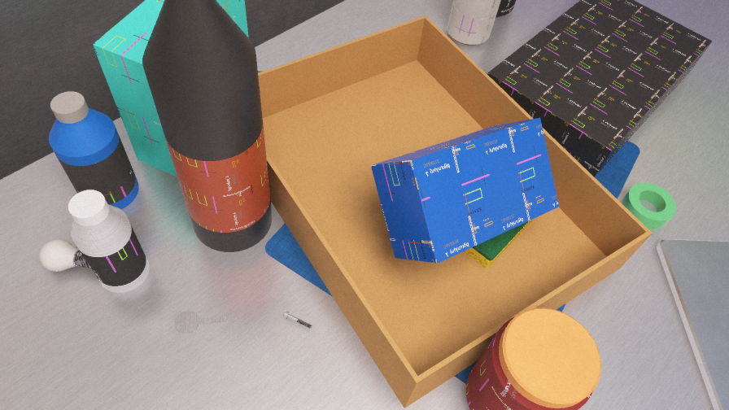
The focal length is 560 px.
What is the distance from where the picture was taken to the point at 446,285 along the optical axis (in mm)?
606

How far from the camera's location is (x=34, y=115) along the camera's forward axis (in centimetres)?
84.8

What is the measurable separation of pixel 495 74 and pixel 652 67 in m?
0.224

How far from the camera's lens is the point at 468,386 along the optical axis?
53.0cm

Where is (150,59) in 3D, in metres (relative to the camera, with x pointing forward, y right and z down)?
(0.424, -0.161, -0.110)

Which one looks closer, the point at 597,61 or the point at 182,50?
the point at 182,50

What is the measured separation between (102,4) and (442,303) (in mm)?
646

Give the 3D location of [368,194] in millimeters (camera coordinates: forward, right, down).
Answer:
(668, 4, -12)

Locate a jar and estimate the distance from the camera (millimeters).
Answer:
(536, 364), 437 millimeters

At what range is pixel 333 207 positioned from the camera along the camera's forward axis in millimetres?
653

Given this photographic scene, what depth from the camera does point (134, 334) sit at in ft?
1.807

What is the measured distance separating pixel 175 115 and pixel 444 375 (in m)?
0.327

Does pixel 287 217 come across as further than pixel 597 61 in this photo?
No

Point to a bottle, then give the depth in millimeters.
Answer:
(107, 242), 506 millimeters

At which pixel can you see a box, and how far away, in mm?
[465, 190], 519 mm

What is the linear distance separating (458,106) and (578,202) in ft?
0.695

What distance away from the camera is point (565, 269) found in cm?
62.9

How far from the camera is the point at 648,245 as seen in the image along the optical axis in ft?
2.168

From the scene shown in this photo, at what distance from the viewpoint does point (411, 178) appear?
0.494m

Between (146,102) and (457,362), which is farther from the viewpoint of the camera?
(146,102)
